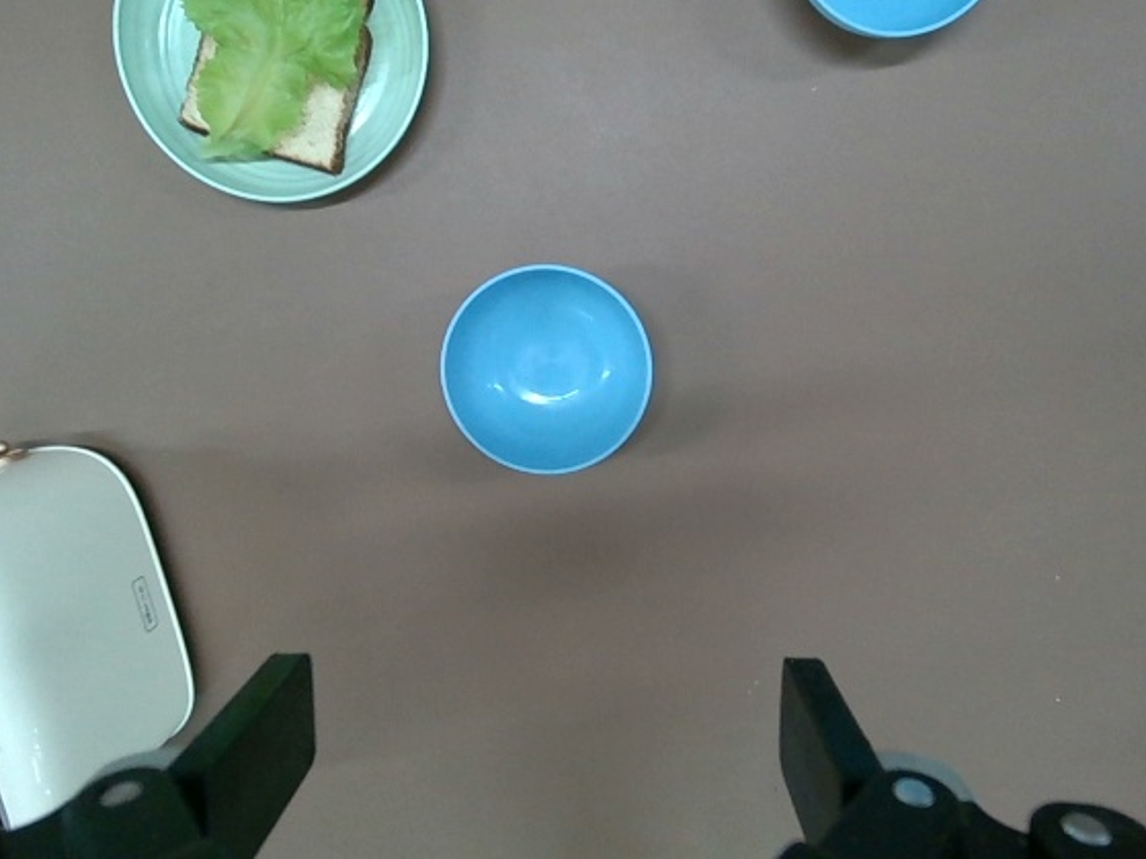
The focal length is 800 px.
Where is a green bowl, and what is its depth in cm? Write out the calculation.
Pixel: (154, 39)
Edges: (113, 38), (427, 38)
Span in the image = 427 − 113 = 314 px
Physical span ≈ 20.5 cm
Distance from the camera = focal length × physical span ÷ span in the image = 800 × 20.5 ÷ 314 = 52.2 cm
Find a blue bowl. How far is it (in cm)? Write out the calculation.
Pixel: (546, 361)
Edges: (441, 369), (650, 369)
Span in the image = 650 − 441 = 209 px
Physical span ≈ 13.7 cm
Distance from the camera = focal length × physical span ÷ span in the image = 800 × 13.7 ÷ 209 = 52.4 cm
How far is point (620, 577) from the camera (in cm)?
58.7
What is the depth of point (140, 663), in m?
0.535
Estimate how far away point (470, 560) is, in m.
0.586
